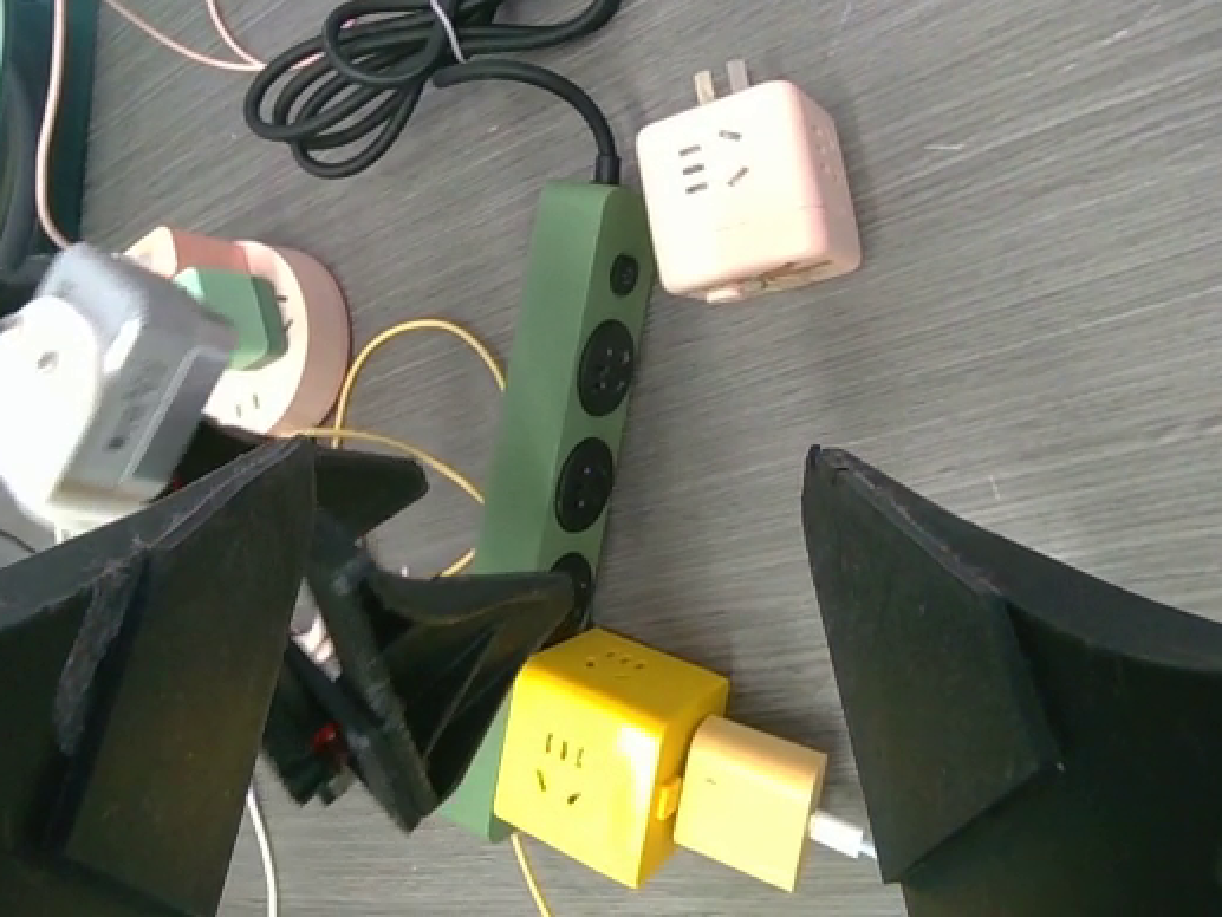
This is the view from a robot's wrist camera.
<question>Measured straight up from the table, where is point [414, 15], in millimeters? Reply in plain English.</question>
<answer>It's 29 millimeters up.</answer>
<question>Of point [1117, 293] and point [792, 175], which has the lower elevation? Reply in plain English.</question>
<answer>It's point [1117, 293].</answer>
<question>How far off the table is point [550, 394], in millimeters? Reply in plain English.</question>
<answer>Its height is 48 millimeters.</answer>
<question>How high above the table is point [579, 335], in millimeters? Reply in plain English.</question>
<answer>It's 45 millimeters up.</answer>
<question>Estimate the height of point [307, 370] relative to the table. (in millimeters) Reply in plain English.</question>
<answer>Its height is 27 millimeters.</answer>
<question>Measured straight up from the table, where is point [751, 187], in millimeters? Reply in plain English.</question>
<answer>It's 57 millimeters up.</answer>
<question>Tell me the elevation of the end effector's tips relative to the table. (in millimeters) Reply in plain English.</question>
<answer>The tips are 204 millimeters up.</answer>
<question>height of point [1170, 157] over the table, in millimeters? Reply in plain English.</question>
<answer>Its height is 0 millimeters.</answer>
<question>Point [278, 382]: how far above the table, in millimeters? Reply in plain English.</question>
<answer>It's 31 millimeters up.</answer>
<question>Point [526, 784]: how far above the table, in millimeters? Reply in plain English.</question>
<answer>It's 60 millimeters up.</answer>
